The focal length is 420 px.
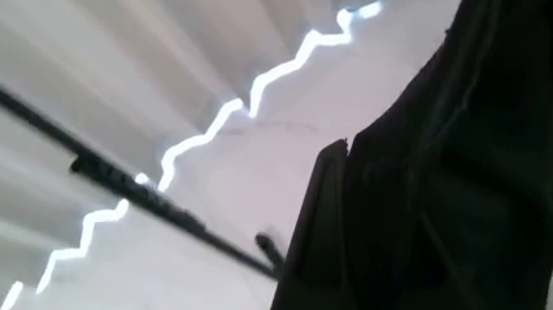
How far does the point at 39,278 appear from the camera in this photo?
4.837ft

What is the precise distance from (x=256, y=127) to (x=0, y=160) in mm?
727

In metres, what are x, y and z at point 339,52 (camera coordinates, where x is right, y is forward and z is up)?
(0.221, 1.456, 0.354)

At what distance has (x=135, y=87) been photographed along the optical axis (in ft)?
4.24

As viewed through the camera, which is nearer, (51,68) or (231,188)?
(51,68)

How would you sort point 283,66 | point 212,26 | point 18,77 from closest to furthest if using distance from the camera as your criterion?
1. point 18,77
2. point 212,26
3. point 283,66

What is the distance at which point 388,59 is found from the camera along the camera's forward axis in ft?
4.48

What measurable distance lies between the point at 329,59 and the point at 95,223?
3.205ft

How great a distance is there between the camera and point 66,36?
1.10 meters

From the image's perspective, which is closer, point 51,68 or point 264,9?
point 51,68

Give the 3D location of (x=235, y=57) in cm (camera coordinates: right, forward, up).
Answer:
(-12.9, 140.8, 31.7)

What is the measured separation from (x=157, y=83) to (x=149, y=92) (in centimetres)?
3.8

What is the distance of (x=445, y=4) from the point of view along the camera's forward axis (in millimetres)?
1380

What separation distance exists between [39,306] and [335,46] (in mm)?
1304

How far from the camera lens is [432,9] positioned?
139.1 cm

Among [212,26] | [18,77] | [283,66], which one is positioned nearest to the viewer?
[18,77]

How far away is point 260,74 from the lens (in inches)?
59.08

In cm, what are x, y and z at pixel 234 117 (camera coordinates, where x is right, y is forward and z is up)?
(-14.3, 150.8, 13.1)

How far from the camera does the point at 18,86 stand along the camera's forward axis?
1109 mm

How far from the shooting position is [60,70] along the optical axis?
114.8 cm

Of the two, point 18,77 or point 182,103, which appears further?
point 182,103

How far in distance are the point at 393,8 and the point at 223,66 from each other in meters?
0.62

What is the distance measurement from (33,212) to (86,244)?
19.7cm
